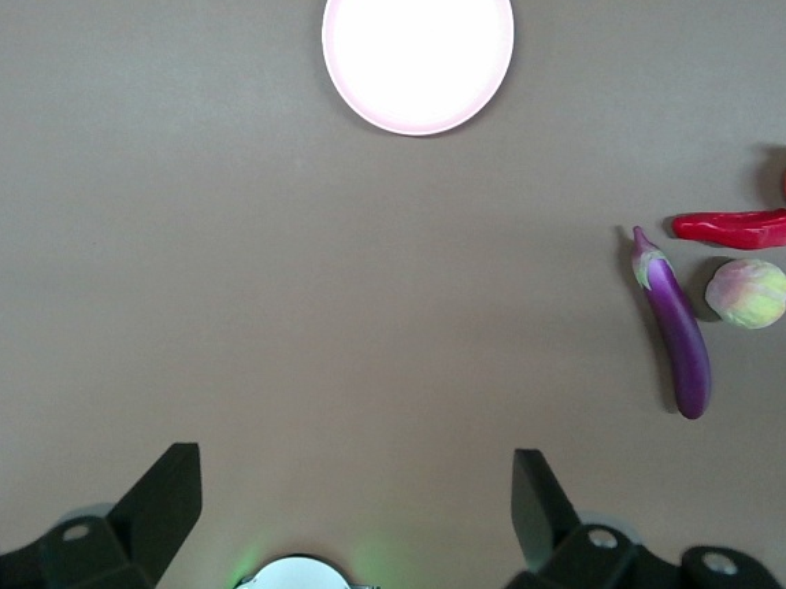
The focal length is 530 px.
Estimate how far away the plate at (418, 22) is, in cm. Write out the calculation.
Real span: about 20.0 cm
Edges: (322, 39), (512, 39)
Apparent span = 512 - 322 = 190 px
Depth = focal length * real span / apparent span = 530 * 20.0 / 190 = 55.8 cm
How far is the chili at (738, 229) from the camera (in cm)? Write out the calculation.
Real span: about 3.9 cm
Edges: (738, 213), (740, 249)
Apparent span = sqrt((740 - 738)^2 + (249 - 213)^2) = 36 px
Depth = focal length * real span / apparent span = 530 * 3.9 / 36 = 57.4 cm
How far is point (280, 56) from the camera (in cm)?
58.2
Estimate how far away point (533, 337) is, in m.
0.647
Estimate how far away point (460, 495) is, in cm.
69.8
